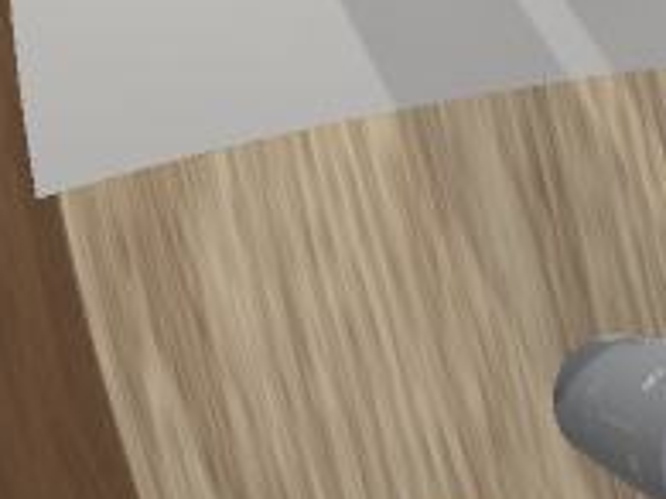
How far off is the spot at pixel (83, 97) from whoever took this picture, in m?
0.353 m
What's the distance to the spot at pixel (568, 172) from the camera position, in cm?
34.9 cm
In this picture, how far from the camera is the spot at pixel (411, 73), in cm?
35.2 cm
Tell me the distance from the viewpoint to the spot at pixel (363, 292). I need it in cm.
34.8 cm
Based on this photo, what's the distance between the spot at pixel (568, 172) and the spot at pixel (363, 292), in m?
0.095 m
